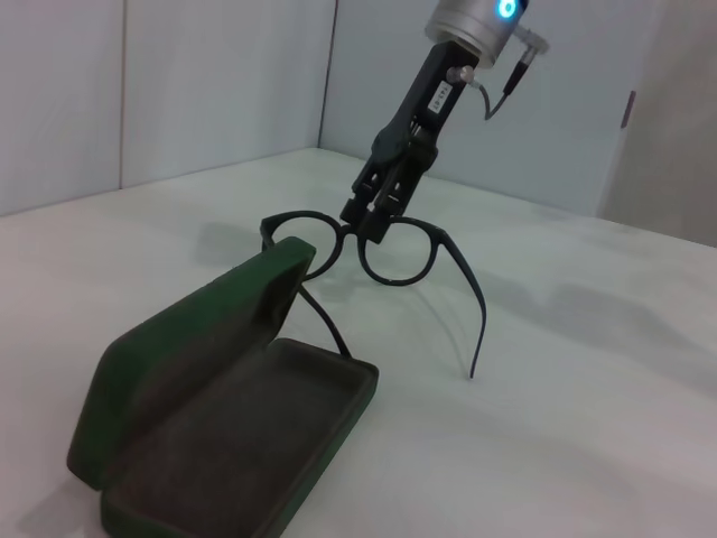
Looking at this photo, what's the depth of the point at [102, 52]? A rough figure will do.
Roughly 57 cm.
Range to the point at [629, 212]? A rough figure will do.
85 cm from the camera.
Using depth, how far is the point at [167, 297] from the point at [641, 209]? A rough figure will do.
Straight line: 62 cm.
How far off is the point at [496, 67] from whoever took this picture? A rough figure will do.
The depth is 84 cm.
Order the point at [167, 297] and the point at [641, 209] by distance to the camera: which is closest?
That's the point at [167, 297].
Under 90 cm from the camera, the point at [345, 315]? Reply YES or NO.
YES
